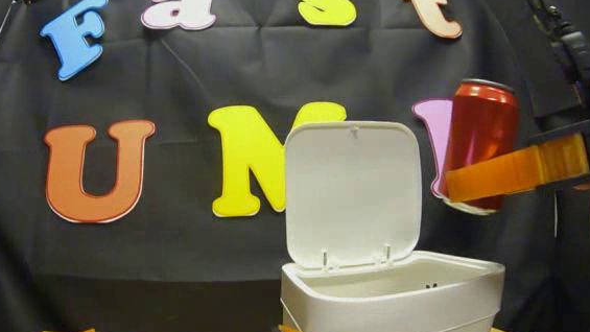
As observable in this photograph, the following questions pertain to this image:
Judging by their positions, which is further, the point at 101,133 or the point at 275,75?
the point at 275,75

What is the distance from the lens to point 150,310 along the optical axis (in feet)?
2.085

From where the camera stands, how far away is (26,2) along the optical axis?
777mm

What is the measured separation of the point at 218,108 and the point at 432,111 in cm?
57.7

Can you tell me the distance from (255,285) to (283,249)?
0.113 metres

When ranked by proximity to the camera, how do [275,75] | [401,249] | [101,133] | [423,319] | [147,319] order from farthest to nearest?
[275,75] > [101,133] > [147,319] > [401,249] > [423,319]

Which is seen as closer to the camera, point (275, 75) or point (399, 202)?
point (399, 202)

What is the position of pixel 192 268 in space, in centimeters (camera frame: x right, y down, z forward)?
(-21.8, 25.9, 68.0)

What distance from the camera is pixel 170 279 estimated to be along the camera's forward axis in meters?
0.663

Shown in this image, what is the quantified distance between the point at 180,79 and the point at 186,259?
0.512m

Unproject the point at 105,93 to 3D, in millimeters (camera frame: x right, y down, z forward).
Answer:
(-483, -233, 764)

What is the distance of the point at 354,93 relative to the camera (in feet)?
2.843

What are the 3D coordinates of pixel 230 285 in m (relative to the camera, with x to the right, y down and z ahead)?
(-0.133, 0.301, 0.688)

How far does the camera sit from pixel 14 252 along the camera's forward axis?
23.04 inches

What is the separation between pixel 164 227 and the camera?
0.693m

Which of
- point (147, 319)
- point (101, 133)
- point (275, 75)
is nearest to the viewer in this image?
point (147, 319)

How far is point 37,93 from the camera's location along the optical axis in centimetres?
71.9

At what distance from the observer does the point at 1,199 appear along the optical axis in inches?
23.43

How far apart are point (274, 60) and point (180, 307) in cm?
74.2

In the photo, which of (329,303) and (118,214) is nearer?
(329,303)

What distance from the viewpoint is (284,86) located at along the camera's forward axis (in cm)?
84.2

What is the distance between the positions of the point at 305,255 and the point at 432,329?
0.671 ft

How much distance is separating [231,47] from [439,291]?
83.0 centimetres
